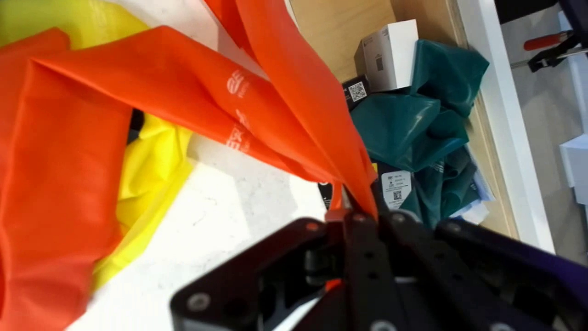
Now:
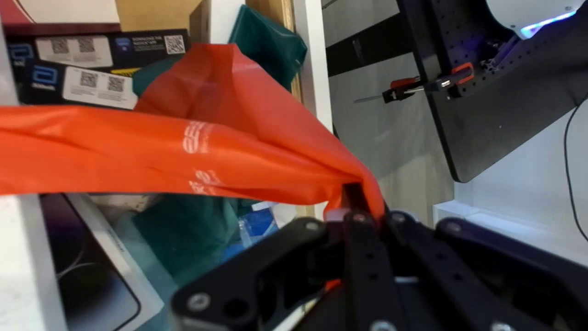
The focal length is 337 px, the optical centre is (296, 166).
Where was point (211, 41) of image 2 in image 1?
[397, 82]
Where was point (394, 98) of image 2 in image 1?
[544, 65]
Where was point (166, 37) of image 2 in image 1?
[350, 88]
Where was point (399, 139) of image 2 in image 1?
hidden
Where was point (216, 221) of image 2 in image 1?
hidden
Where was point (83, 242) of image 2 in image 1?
hidden
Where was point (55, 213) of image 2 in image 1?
hidden
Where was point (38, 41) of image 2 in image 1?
hidden
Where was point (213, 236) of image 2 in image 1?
hidden
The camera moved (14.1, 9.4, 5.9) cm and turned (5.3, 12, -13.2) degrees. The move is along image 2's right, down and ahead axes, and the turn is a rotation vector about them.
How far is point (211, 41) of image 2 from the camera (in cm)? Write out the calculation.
Match in image 1: (397, 82)
Lens distortion: small
Corrected for the turn = (397, 82) rotated by (-5.3, -12, 13.2) degrees = (335, 133)
Disparity in x = 335 - 211 = 124 px
Pixels from centre = 335 - 296 = 39 px
Depth = (focal length * move right - pixels from centre * move ahead) / disparity = (337 * 14.1 - 39 * 5.9) / 124 = (4751.7 - 230.1) / 124 = 4521.6 / 124 = 36.5 cm
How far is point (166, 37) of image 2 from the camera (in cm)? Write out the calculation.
Match in image 1: (350, 88)
Lens distortion: small
Corrected for the turn = (350, 88) rotated by (-5.3, -12, 13.2) degrees = (292, 127)
Disparity in x = 292 - 166 = 126 px
Pixels from centre = 292 - 296 = -4 px
Depth = (focal length * move right - pixels from centre * move ahead) / disparity = (337 * 14.1 - (-4) * 5.9) / 126 = (4751.7 - (-23.6)) / 126 = 4775.3 / 126 = 37.9 cm
